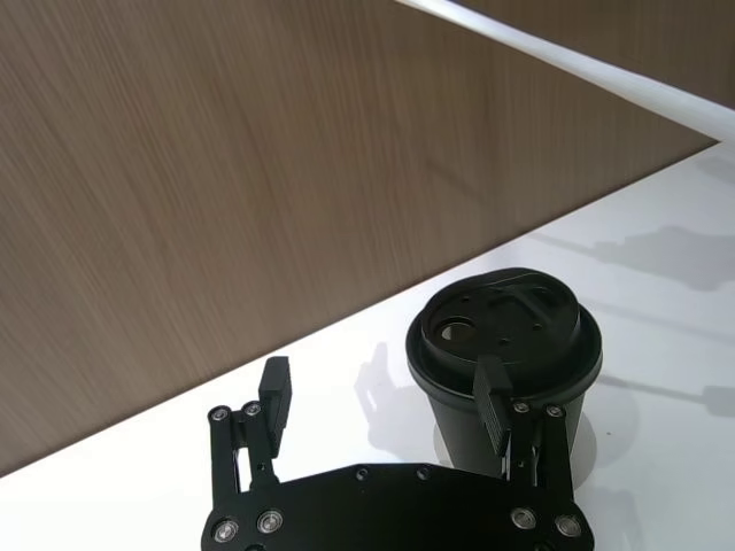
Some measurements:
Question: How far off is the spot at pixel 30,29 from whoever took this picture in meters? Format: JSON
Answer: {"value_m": 0.250}

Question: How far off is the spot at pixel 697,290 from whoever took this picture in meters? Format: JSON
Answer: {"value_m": 0.353}

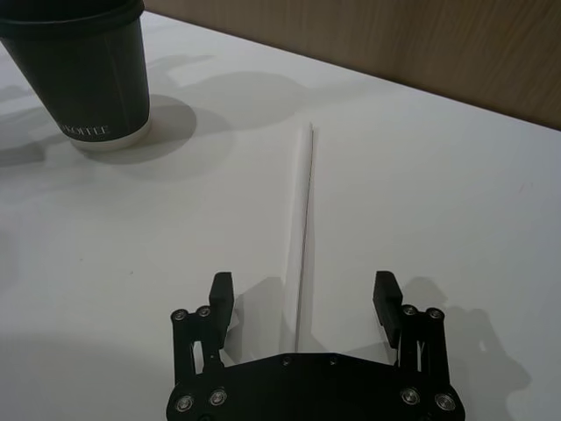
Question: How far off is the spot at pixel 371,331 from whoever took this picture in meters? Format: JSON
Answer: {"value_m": 0.179}

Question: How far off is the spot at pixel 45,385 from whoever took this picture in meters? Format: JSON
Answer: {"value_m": 0.155}

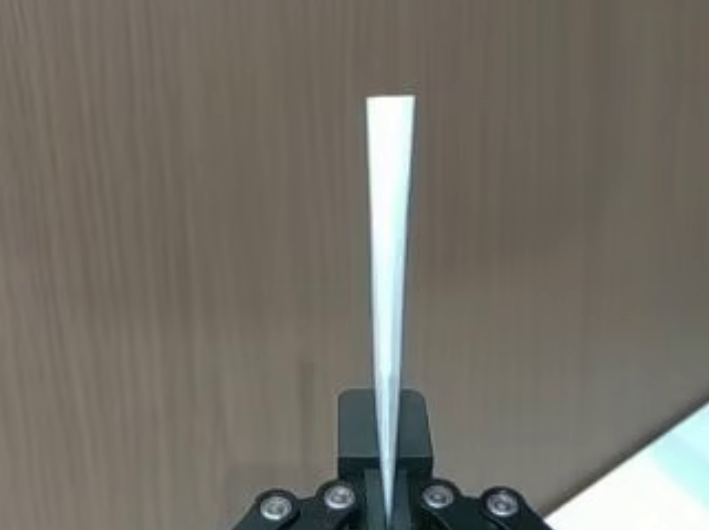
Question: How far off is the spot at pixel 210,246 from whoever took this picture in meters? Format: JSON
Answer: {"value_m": 0.343}

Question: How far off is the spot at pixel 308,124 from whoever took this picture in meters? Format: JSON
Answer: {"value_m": 0.360}

